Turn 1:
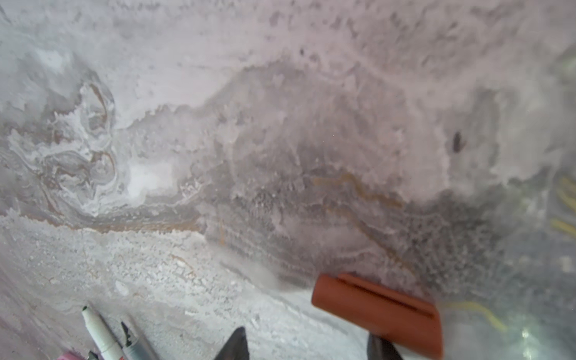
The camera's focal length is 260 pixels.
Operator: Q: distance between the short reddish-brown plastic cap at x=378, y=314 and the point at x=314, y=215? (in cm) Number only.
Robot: 3.6
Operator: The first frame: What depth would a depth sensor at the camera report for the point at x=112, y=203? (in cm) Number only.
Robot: 13.7
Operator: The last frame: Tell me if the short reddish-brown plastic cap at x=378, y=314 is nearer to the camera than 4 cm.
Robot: No
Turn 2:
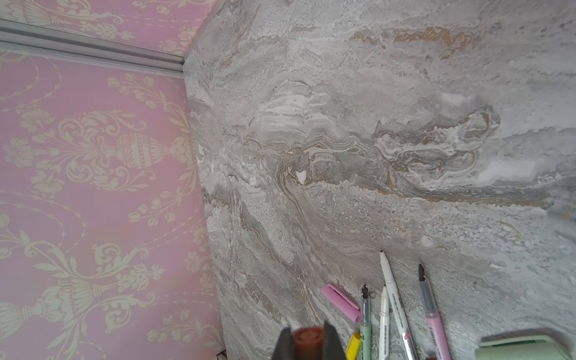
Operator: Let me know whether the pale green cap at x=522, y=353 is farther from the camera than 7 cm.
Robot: Yes
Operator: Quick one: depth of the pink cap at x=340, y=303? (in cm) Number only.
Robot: 30.2
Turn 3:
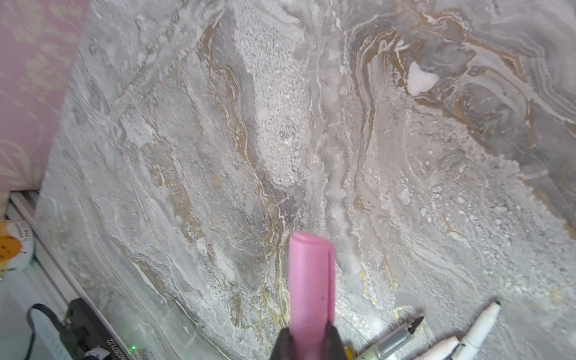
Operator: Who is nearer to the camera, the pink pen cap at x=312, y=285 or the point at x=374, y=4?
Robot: pink pen cap at x=312, y=285
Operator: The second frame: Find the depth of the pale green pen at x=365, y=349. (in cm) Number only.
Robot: 27.7
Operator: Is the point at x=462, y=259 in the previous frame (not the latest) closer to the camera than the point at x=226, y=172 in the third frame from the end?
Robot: No
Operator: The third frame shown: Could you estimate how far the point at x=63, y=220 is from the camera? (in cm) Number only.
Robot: 37.4
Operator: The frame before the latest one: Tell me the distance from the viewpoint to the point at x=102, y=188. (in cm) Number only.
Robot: 60.0
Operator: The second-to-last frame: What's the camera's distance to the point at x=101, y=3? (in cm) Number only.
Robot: 51.7
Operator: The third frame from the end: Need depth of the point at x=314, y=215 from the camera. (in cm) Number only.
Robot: 8.7
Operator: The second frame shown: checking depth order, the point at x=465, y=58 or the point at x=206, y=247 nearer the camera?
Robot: point at x=465, y=58
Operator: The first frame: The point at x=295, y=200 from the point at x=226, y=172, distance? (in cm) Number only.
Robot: 2.9
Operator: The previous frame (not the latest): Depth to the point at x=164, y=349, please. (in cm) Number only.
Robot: 62.3
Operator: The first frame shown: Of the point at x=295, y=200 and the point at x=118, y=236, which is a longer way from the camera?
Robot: point at x=118, y=236
